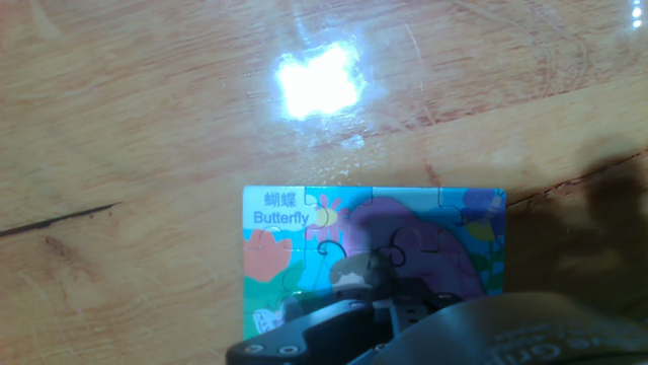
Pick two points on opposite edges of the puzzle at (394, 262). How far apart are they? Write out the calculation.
Real size ≈ 12.1 cm
Endpoints: (244, 262), (502, 262)
Apparent size = 502 - 244 = 258 px
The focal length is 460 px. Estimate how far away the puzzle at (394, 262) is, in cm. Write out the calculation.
Depth = focal length × real size / apparent size = 460 × 12.1 / 258 = 21.6 cm
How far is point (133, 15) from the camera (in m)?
0.212
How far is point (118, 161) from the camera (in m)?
0.218
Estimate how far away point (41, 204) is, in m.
0.221
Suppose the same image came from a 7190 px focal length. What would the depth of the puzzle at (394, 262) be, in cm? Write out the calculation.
Depth = focal length × real size / apparent size = 7190 × 12.1 / 258 = 337.2 cm
